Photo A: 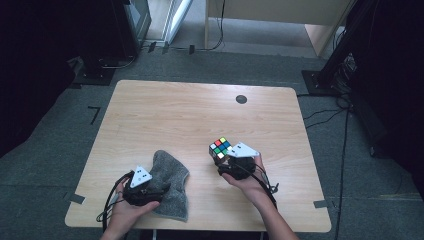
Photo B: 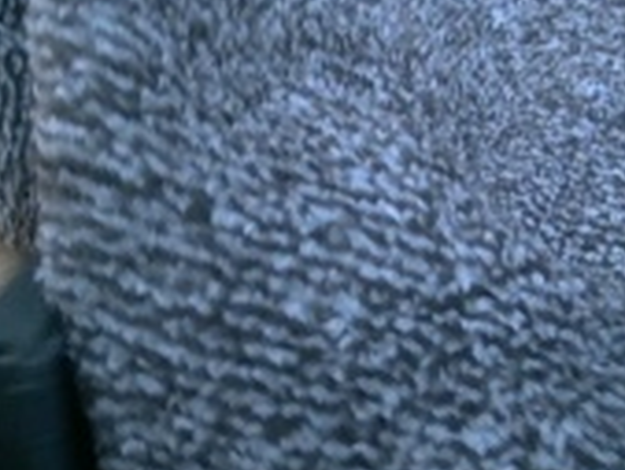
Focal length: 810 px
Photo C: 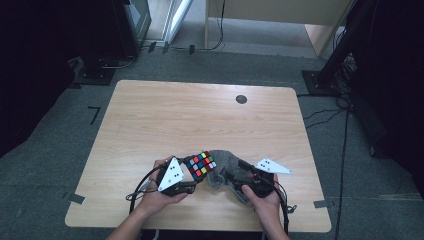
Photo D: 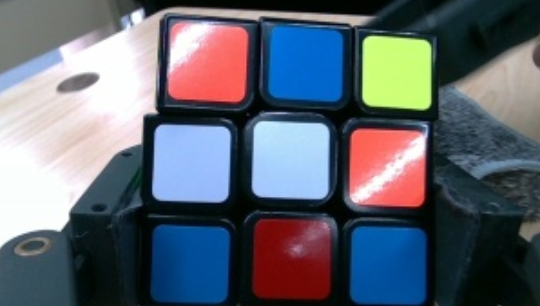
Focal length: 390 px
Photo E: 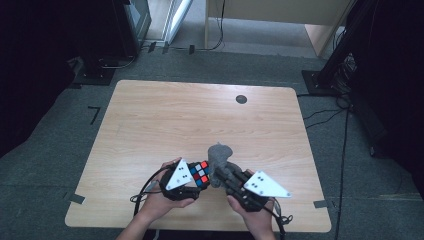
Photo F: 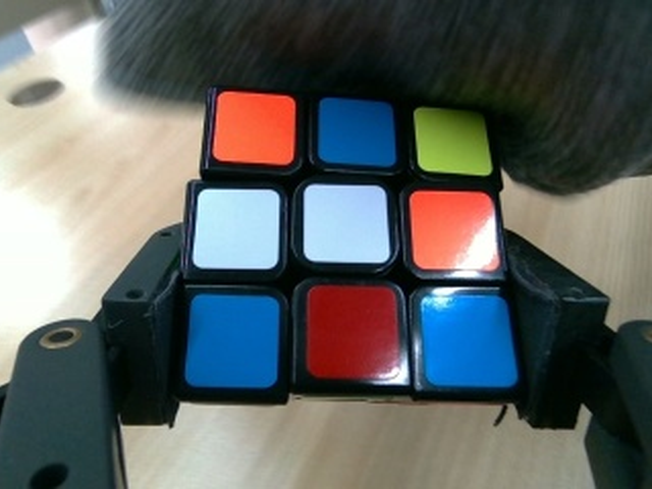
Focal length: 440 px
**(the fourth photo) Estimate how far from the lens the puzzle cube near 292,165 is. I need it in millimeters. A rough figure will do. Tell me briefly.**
Around 80 mm.

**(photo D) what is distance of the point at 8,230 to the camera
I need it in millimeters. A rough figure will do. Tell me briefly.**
About 241 mm from the camera.

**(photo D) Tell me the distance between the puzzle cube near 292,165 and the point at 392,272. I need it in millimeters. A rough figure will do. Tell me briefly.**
Close to 29 mm.

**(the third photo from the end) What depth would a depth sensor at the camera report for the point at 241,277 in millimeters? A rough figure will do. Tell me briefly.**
Roughly 77 mm from the viewpoint.

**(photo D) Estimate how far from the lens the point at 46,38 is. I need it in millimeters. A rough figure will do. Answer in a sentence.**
The depth is 1523 mm.

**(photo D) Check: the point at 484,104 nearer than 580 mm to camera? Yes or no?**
yes

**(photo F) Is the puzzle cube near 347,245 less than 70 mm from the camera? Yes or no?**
no

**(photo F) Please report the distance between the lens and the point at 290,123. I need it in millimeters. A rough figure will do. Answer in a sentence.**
The point at 290,123 sits about 91 mm away.

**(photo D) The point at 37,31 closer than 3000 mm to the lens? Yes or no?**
yes

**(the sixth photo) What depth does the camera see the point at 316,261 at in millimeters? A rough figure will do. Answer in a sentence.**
It's 82 mm away.

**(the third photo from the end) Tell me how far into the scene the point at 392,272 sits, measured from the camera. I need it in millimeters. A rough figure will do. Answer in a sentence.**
The depth is 79 mm.

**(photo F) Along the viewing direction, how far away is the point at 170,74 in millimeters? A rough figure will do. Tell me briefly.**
112 mm, roughly.

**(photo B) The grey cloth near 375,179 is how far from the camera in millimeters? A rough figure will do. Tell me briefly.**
75 mm, roughly.

